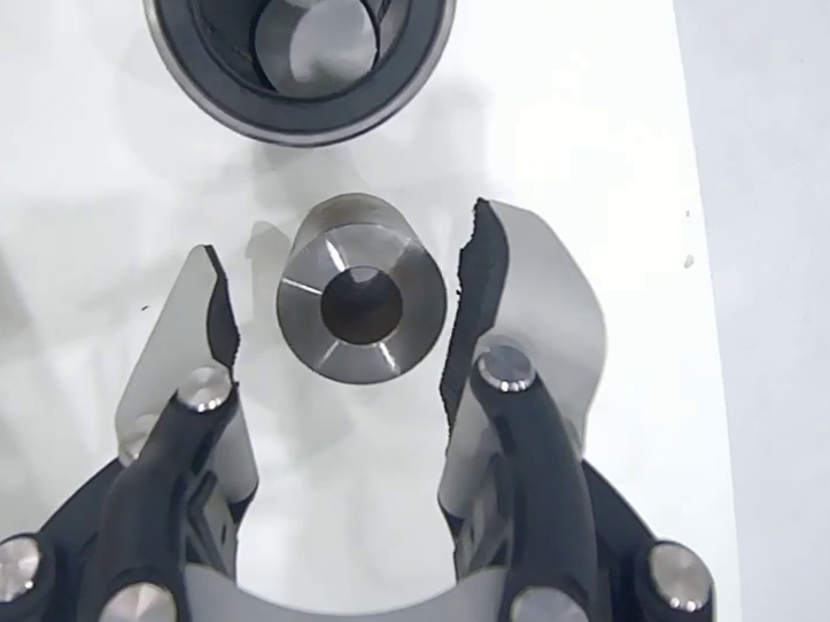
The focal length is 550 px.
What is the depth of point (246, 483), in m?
0.093
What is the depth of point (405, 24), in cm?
8.8
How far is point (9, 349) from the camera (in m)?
0.173
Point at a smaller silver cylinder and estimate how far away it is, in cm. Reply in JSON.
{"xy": [358, 298], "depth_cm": 11.8}
